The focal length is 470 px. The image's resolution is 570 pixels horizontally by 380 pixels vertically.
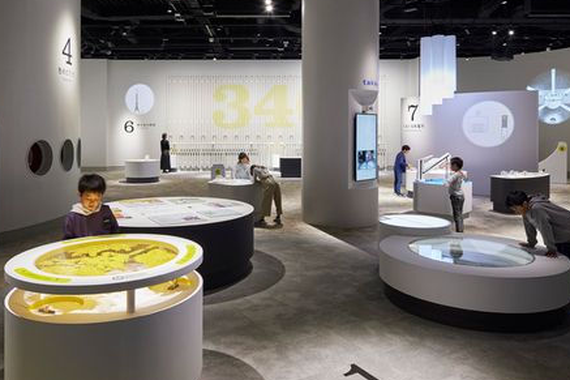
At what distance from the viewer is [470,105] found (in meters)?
15.0

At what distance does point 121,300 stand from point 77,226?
1.22 metres

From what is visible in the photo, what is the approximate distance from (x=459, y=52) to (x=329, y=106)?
570 inches

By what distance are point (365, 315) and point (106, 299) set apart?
296 centimetres

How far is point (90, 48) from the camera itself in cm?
1880

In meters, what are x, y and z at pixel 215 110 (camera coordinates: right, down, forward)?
(-3.10, -3.54, 20.48)

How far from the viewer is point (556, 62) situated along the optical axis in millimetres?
19979

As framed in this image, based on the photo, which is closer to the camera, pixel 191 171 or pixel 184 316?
pixel 184 316

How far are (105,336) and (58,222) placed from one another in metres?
7.65

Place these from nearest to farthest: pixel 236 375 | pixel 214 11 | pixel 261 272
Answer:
pixel 236 375
pixel 261 272
pixel 214 11

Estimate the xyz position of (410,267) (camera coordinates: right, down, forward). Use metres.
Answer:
(1.27, 0.78, 4.92)

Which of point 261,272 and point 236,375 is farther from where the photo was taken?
point 261,272

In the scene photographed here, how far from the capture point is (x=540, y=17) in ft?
48.8

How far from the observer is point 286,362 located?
12.8ft

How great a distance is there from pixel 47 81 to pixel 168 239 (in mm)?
6819

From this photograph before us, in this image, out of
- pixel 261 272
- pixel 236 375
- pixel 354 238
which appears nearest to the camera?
pixel 236 375

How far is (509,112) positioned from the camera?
1443 centimetres

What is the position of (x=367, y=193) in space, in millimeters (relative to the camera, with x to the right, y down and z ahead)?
(1644, 68, 9675)

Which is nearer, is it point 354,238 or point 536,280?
point 536,280

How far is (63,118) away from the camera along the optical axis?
30.6 feet

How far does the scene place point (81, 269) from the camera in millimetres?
2805

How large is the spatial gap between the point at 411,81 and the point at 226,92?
27.9 ft

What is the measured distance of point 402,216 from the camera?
746 centimetres
